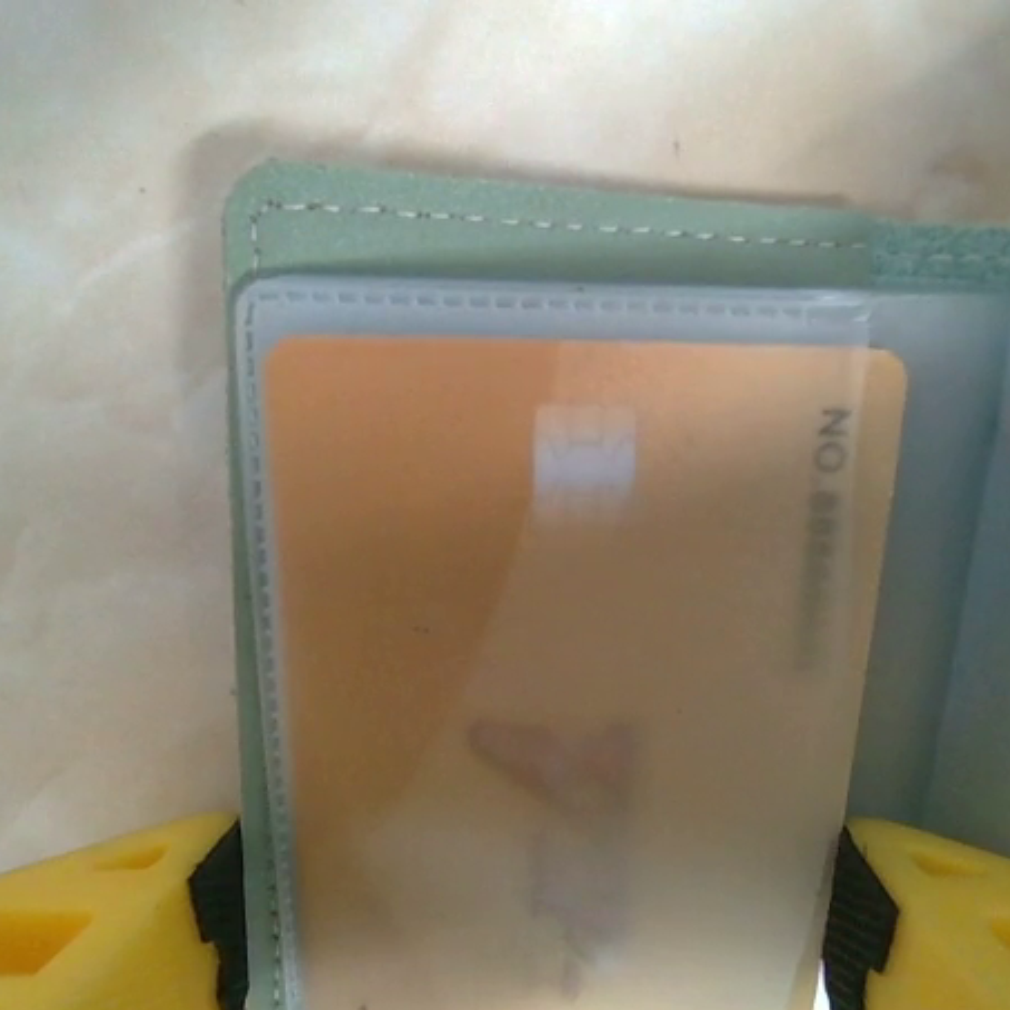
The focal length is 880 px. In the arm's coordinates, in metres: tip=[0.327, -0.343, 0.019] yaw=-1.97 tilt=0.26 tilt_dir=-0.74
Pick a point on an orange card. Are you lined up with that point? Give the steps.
Orange card: at (547, 669)
Where the gripper would land: (539, 862)
Error right in the image ~ -0.001 m
Error up in the image ~ 0.025 m
Image right, in the arm's axes = (cos(yaw), sin(yaw)) = (cos(-1.97), sin(-1.97)) = (-0.389, -0.921)
Image up, in the arm's axes = (-sin(yaw), cos(yaw)) = (0.921, -0.389)
Move = error right * image right + error up * image up = -0.001 * (-0.389, -0.921) + 0.025 * (0.921, -0.389) = (0.023, -0.009) m
Goal = tip + move = (0.327, -0.343) + (0.023, -0.009) = (0.350, -0.352) m
Distance to move = sqrt(0.023**2 + (-0.009)**2) = 0.025 m
Lined up (within 0.02 m)? 0.025 >= 0.02, so no
